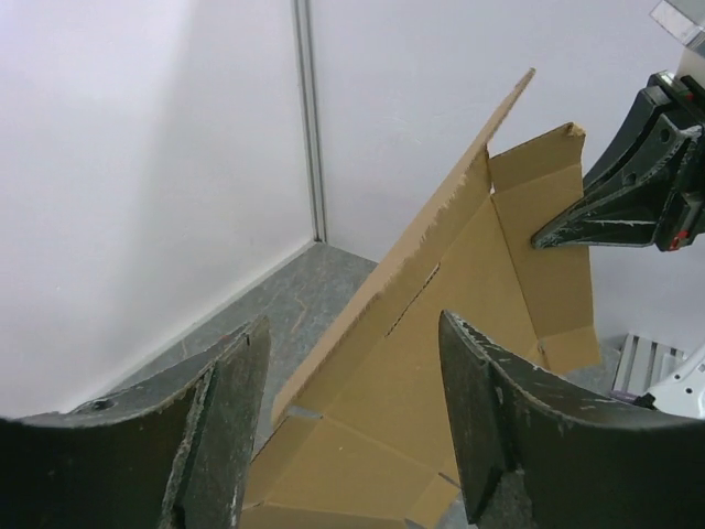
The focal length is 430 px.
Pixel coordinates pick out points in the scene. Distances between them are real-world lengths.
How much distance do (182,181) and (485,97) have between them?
54.8 cm

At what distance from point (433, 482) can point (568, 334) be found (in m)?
0.201

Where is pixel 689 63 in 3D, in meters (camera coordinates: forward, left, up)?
(0.250, -0.193, 0.118)

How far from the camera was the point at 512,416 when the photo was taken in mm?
77

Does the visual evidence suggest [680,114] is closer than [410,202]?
Yes

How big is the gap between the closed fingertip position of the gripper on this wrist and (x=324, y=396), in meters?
0.113

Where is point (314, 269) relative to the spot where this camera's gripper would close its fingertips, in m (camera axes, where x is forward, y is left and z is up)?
(0.841, 0.100, 0.011)

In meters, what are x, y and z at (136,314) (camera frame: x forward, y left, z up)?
(0.767, 0.399, -0.088)

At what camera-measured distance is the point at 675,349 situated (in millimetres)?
773

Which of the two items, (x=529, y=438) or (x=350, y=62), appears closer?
(x=529, y=438)

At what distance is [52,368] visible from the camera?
2.199ft

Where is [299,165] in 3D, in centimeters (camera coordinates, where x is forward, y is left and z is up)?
(100.8, 14.1, 23.2)

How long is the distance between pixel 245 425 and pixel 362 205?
92.7cm

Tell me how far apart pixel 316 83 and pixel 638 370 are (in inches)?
32.68

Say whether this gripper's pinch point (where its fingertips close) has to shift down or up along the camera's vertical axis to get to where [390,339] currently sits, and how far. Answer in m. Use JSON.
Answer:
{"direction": "down", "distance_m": 0.028}

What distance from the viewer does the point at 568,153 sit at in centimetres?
26.4

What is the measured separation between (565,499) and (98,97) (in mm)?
732

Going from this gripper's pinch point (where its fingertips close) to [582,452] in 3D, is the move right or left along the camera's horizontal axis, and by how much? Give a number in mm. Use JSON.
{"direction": "right", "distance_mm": 31}

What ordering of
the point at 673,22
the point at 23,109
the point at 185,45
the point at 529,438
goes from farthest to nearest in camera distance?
the point at 185,45 → the point at 23,109 → the point at 673,22 → the point at 529,438

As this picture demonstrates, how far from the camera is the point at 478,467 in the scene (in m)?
0.098

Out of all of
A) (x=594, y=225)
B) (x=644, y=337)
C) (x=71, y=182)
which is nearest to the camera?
(x=594, y=225)

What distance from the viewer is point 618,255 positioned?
744mm

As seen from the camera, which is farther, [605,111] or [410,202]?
[410,202]

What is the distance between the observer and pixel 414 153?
34.34 inches

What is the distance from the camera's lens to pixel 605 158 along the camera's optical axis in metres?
0.290

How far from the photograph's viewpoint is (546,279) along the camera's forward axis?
1.192 ft

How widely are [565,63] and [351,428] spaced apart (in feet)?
2.062
